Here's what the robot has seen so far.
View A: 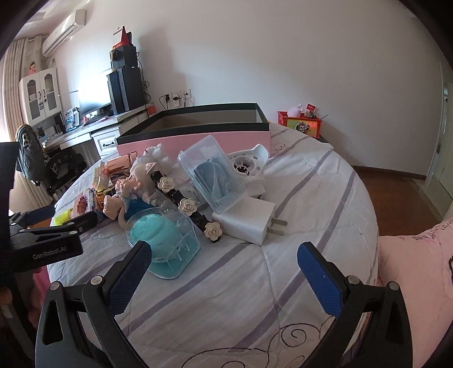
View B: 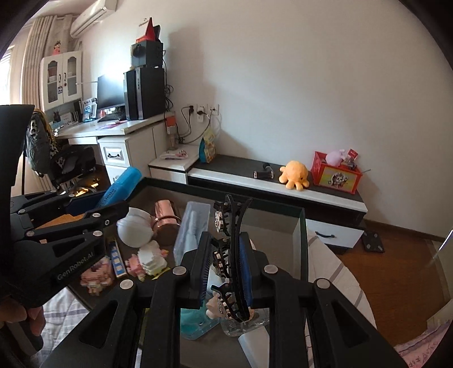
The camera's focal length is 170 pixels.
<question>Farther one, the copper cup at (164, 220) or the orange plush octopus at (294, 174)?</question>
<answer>That's the orange plush octopus.</answer>
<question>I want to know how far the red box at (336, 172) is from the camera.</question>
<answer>Around 91.6 cm.</answer>
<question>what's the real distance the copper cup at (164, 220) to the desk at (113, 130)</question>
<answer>Close to 95.3 cm.</answer>
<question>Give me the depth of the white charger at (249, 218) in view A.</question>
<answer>Roughly 14.2 cm from the viewpoint.</answer>
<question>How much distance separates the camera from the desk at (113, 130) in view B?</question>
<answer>Looks like 84.7 cm.</answer>
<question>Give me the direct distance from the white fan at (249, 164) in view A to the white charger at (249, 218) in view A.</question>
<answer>Roughly 8.2 cm in a straight line.</answer>
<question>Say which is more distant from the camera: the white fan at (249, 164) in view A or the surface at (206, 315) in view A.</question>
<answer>The white fan at (249, 164) in view A.</answer>
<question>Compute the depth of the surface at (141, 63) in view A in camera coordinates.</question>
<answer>Approximately 109.1 cm.</answer>
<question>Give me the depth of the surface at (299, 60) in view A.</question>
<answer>It's roughly 100.0 cm from the lens.</answer>
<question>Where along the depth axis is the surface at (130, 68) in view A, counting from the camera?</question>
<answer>Depth: 95.2 cm.</answer>
